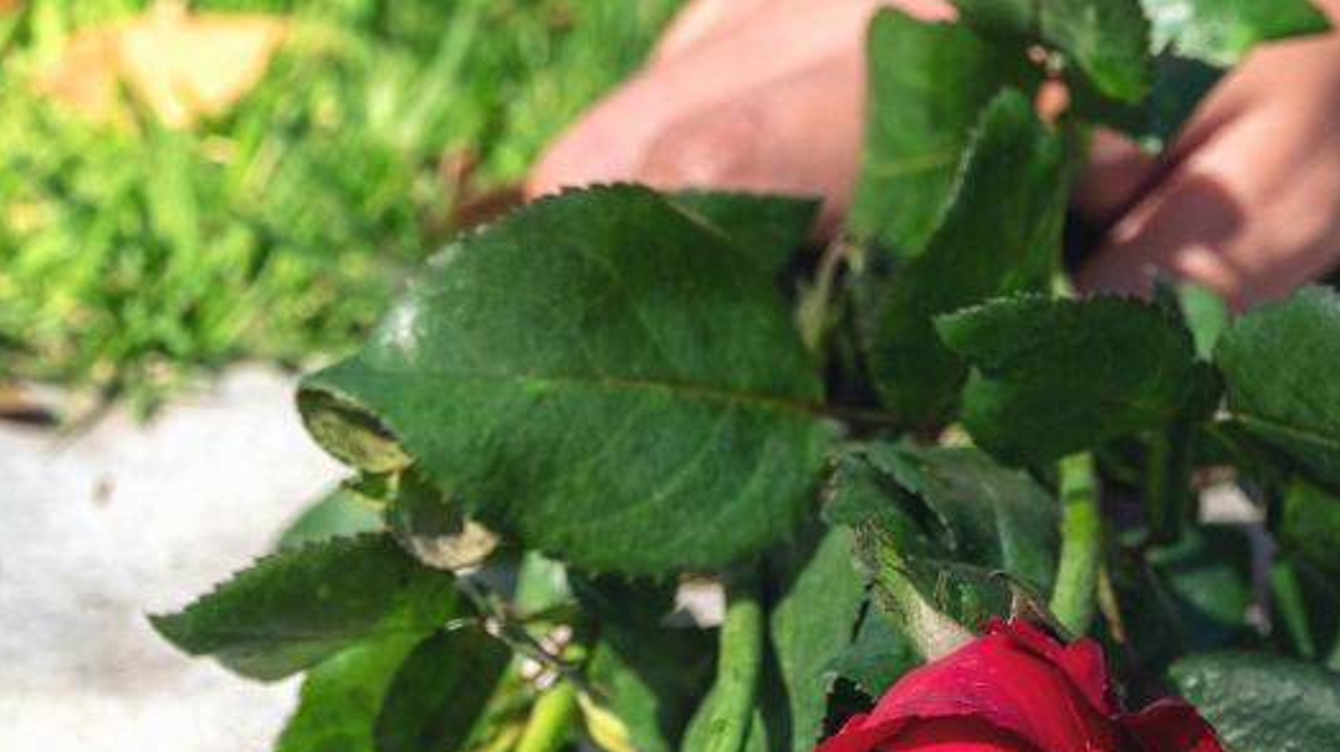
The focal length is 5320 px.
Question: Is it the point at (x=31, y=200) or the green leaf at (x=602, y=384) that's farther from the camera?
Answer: point at (x=31, y=200)

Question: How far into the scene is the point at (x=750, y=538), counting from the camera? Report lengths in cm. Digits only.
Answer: 83.8

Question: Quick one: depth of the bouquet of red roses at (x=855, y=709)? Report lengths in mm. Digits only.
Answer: 810

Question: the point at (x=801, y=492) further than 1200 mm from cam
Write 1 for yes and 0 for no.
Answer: 0

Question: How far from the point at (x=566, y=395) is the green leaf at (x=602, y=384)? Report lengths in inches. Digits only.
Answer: 0.3

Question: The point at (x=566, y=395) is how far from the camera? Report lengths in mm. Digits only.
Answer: 832

